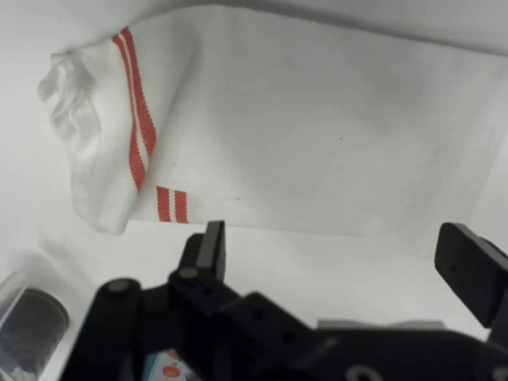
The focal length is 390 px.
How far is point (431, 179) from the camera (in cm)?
29.3
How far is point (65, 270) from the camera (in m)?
0.372
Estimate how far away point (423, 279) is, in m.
0.337
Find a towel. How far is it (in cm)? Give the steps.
Location: (252, 118)
Edge pixels: (50, 115), (505, 131)
Apparent size = sqrt((505 - 50)**2 + (131 - 115)**2) = 455 px
True size ~ 32.9 cm
Depth = focal length * true size / apparent size = 390 * 32.9 / 455 = 28.2 cm
